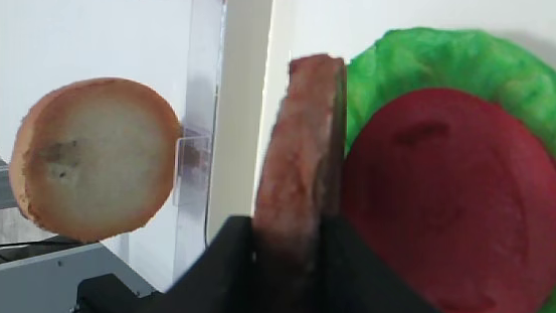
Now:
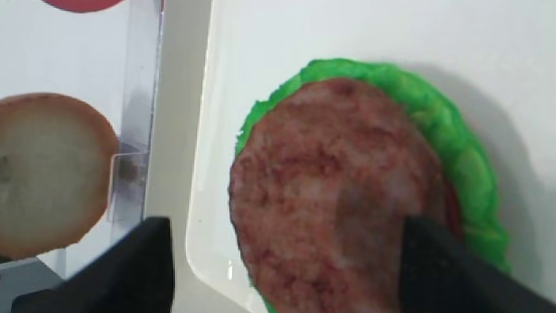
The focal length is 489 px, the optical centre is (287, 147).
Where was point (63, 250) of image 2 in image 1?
[127, 234]
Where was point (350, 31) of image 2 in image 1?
[426, 0]
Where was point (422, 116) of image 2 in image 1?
[516, 84]
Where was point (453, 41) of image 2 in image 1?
[548, 4]
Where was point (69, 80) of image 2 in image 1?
[130, 68]
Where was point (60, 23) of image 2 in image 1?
[120, 12]
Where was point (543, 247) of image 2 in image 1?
out of view
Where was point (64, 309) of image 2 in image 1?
on the gripper
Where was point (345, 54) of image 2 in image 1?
[421, 26]
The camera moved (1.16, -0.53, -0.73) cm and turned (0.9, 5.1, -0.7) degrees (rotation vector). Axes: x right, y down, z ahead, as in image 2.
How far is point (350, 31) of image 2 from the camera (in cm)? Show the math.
In image 1: (426, 0)
Lens distortion: small
Corrected for the turn = (426, 0) rotated by (-0.9, -5.1, 0.7) degrees = (381, 13)
Shift in x = 381 - 350 = 31 px
Pixels from centre = 381 - 287 = 94 px
Depth = (focal length * move right - pixels from centre * move ahead) / shift = (489 * 1.16 - 94 * (-0.73)) / 31 = (567.24 - (-68.62)) / 31 = 635.86 / 31 = 20.5 cm
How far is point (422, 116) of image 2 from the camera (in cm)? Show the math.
In image 1: (516, 84)
Lens distortion: small
Corrected for the turn = (516, 84) rotated by (-0.9, -5.1, 0.7) degrees = (465, 96)
Shift in x = 465 - 422 = 43 px
Pixels from centre = 465 - 287 = 178 px
Depth = (focal length * move right - pixels from centre * move ahead) / shift = (489 * 1.16 - 178 * (-0.73)) / 43 = (567.24 - (-129.94)) / 43 = 697.18 / 43 = 16.2 cm
